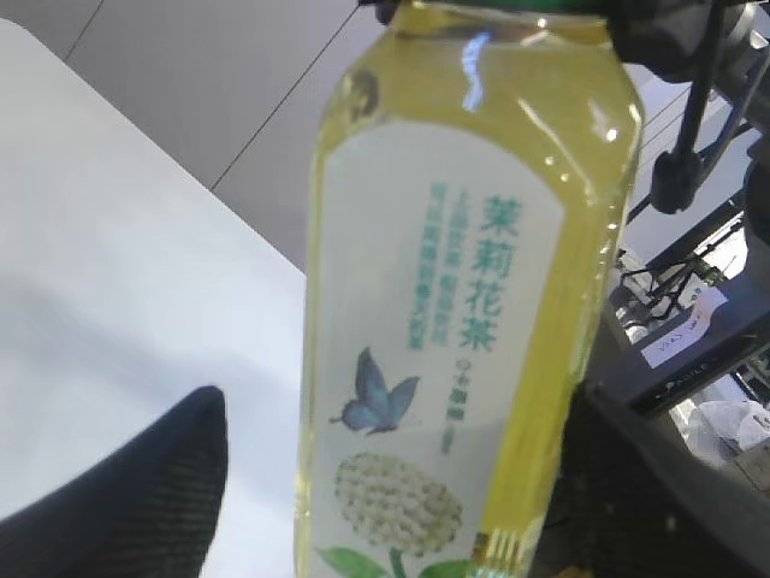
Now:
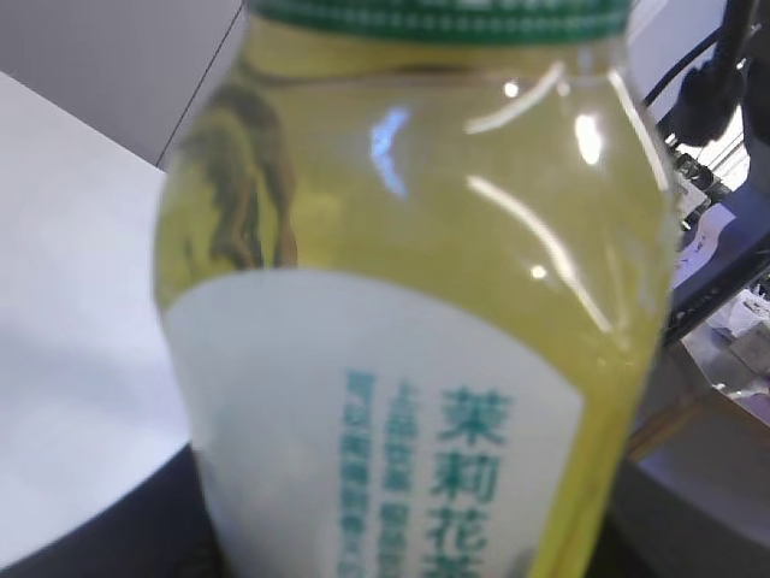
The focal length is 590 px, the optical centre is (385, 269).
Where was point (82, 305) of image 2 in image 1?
[126, 296]
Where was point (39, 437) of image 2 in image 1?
[71, 401]
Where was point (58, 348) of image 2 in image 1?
[100, 328]
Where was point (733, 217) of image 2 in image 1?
[725, 300]
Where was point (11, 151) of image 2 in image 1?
[88, 154]
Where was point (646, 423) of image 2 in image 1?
hidden
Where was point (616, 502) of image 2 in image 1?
on the gripper
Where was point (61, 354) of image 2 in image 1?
[102, 334]
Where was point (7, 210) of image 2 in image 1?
[77, 203]
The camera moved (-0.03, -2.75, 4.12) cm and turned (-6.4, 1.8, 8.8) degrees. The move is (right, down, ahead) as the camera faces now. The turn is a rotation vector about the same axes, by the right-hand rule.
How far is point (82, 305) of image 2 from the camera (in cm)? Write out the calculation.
In image 1: (126, 296)
Lens distortion: small
With the camera's turn undone = (126, 296) rotated by (6.4, -1.8, -8.8) degrees = (107, 271)
Parallax in y = 271 - 305 = -34 px
Pixels from centre = 271 - 269 = 2 px
Depth = (focal length · move down - pixels from centre · move ahead) / parallax = (590 · (-2.75) - 2 · 4.12) / (-34) = (-1622.5 - 8.24) / (-34) = -1630.74 / (-34) = 48.0 cm
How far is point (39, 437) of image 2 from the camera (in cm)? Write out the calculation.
In image 1: (71, 401)
Lens distortion: small
With the camera's turn undone = (71, 401) rotated by (6.4, -1.8, -8.8) degrees = (73, 382)
Parallax in y = 382 - 437 = -55 px
Pixels from centre = 382 - 269 = 113 px
Depth = (focal length · move down - pixels from centre · move ahead) / parallax = (590 · (-2.75) - 113 · 4.12) / (-55) = (-1622.5 - 465.56) / (-55) = -2088.06 / (-55) = 38.0 cm
